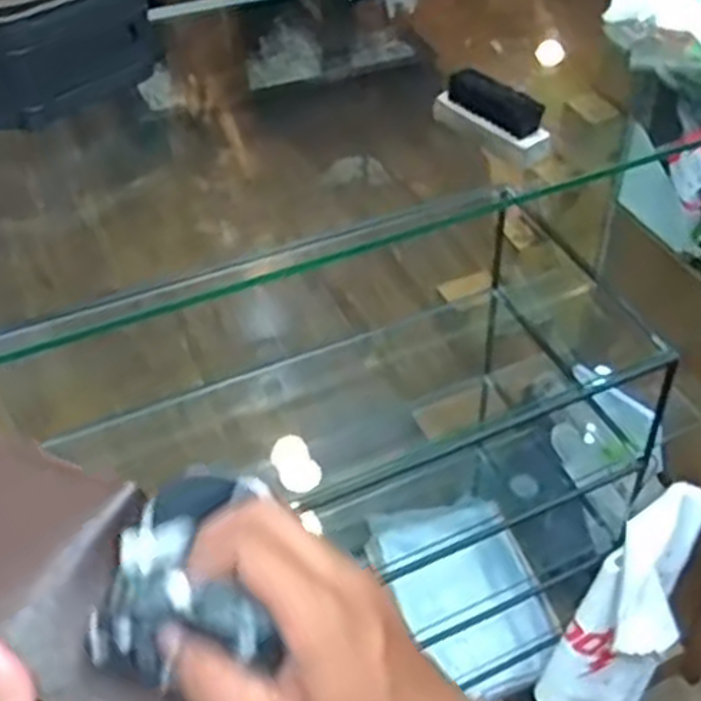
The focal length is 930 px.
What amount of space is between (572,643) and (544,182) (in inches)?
25.13

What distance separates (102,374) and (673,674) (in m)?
1.327

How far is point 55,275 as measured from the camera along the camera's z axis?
2303mm

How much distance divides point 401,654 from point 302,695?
0.042 meters

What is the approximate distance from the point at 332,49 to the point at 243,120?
352mm

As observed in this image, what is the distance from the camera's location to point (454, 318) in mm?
1387

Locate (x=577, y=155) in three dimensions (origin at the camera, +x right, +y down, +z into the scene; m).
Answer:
(0.323, -0.278, 1.300)

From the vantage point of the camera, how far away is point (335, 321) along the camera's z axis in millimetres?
2358

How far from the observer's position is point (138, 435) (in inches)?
77.30

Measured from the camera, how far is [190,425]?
199.5 centimetres

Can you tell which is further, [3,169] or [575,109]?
[3,169]

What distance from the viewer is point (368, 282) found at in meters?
2.355

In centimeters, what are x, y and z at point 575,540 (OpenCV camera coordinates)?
(35.8, 30.1, 147.6)

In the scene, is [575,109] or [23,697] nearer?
[23,697]

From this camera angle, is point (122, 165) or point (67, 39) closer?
point (67, 39)

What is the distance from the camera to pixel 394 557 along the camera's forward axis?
1.563 metres

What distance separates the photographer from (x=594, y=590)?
3.962 ft

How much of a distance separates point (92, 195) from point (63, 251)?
258 millimetres

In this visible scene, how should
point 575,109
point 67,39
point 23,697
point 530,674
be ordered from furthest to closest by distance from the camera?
1. point 530,674
2. point 575,109
3. point 67,39
4. point 23,697

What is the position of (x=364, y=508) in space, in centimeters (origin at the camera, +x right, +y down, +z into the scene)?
(2.4, 26.1, 156.4)

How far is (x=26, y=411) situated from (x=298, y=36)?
1.364 meters

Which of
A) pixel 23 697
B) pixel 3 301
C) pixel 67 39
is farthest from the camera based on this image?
pixel 3 301

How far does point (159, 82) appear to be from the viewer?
8.835ft
